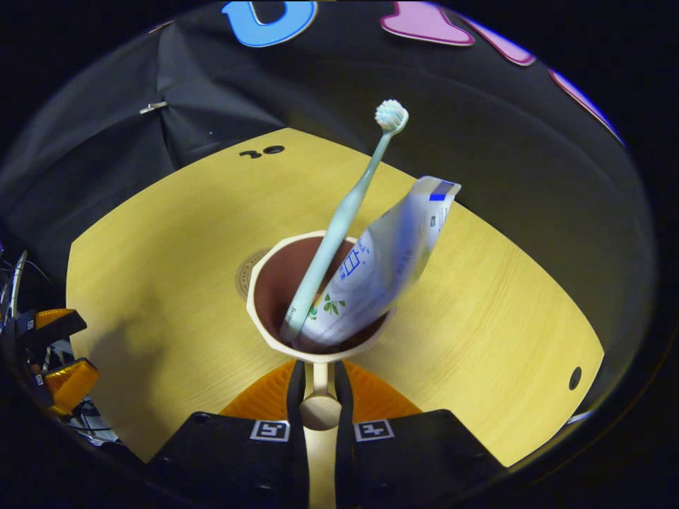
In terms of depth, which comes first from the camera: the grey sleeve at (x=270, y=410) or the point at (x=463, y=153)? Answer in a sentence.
This image doesn't seem to have a grey sleeve in it.
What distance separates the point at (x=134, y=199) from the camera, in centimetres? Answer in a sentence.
From the viewpoint of this photo, the point at (x=134, y=199) is 39.2 centimeters away.
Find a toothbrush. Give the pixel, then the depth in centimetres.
(x=344, y=218), 12.0 centimeters
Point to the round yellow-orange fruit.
There isn't a round yellow-orange fruit in this view.
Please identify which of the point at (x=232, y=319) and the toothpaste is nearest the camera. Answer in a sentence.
Measured from the camera, the closer of the point at (x=232, y=319) and the toothpaste is the toothpaste.
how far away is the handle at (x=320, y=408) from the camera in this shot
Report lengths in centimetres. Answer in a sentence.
The range from the camera to the handle at (x=320, y=408) is 8.3 centimeters.
